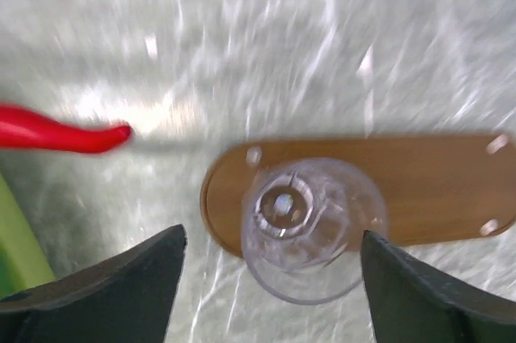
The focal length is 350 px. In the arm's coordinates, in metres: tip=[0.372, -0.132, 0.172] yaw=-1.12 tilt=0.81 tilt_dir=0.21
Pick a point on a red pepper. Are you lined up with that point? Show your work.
Red pepper: at (24, 129)
Where the gripper would land if it went straight down: (239, 202)
Offset right in the picture ≈ -0.104 m
Offset up in the picture ≈ 0.045 m
Picture right, in the arm's axes = (cos(yaw), sin(yaw)) = (cos(-1.12), sin(-1.12)) = (0.436, -0.900)
Picture up, in the arm's axes = (-sin(yaw), cos(yaw)) = (0.900, 0.436)
Move = offset right × picture right + offset up × picture up = -0.104 × (0.436, -0.900) + 0.045 × (0.900, 0.436) = (-0.005, 0.113) m
Target = tip + move = (0.372, -0.132) + (-0.005, 0.113) = (0.367, -0.019) m
Distance to move = √((-0.005)² + 0.113²) = 0.113 m
Lined up (within 0.02 m)? 0.113 ≥ 0.02, so no
